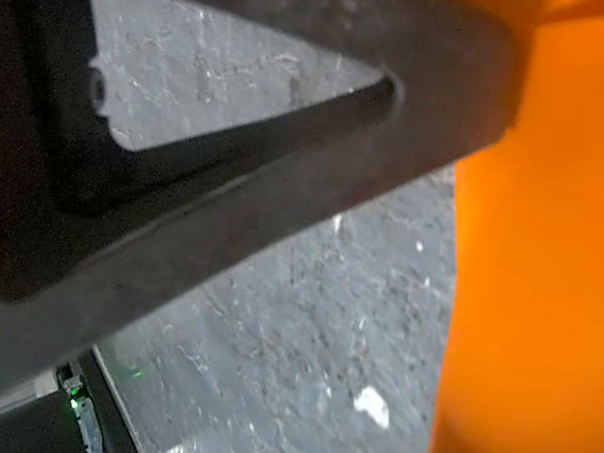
Prompt: Which object has the greater depth, the surface at (200, 79) or the surface at (449, 58)? Answer in a sentence.
Response: From the camera's viewpoint, the farther of the surface at (200, 79) and the surface at (449, 58) is the surface at (200, 79).

Prompt: How far off is the surface at (269, 11) from whoever took this picture (meters)? Answer in a sentence.
Response: The distance from the camera to the surface at (269, 11) is 0.063 m.

Prompt: Which one is closer up, the surface at (443, 433) or the surface at (489, 63)? Answer in a sentence.
Response: The nearer to the camera, of the surface at (443, 433) and the surface at (489, 63), is the surface at (489, 63).

Prompt: Estimate the camera's range to the surface at (340, 47). Give it in meters. Answer in a sentence.
Response: The range from the camera to the surface at (340, 47) is 0.065 m.

Prompt: How far is the surface at (242, 201) from me, looking through this camera (meters)? Answer in a sentence.
Response: The surface at (242, 201) is at a depth of 0.073 m.

Prompt: How much distance lies between the surface at (489, 63) and the surface at (269, 11), point to point (meters)? Answer in a sentence.
Response: From the surface at (489, 63) to the surface at (269, 11) it is 0.027 m.

